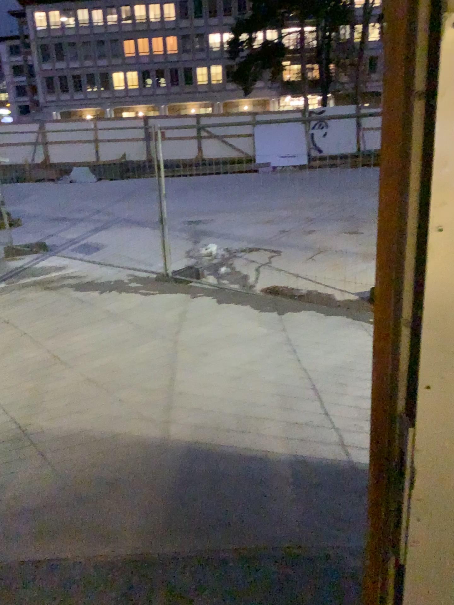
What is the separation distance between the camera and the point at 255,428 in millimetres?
2746

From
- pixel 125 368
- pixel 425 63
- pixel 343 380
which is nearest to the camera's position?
pixel 425 63

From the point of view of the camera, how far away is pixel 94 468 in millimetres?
2447

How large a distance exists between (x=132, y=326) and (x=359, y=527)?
3.05m

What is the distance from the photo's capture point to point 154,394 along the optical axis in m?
3.23

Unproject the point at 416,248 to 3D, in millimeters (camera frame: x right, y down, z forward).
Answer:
(223, -56, 589)

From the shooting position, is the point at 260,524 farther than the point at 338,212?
No

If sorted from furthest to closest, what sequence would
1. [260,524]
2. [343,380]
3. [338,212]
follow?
[338,212] → [343,380] → [260,524]

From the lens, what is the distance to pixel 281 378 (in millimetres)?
3342

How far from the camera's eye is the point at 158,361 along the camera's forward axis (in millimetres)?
3764

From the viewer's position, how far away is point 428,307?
60cm

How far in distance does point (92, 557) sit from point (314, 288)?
346 cm

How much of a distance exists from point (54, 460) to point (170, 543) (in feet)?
2.98

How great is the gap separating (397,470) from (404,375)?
0.15 m

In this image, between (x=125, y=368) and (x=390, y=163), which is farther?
(x=125, y=368)

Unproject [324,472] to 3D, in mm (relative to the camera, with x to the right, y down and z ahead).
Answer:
(450, 813, 2305)

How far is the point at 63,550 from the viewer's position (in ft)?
6.28

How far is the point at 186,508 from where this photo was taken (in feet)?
6.96

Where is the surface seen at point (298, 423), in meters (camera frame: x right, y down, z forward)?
(0.40, 0.70, 2.77)

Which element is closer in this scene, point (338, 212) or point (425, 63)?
point (425, 63)

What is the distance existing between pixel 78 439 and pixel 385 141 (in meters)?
2.53

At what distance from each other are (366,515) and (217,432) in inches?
77.4

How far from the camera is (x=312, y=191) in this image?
15.6ft
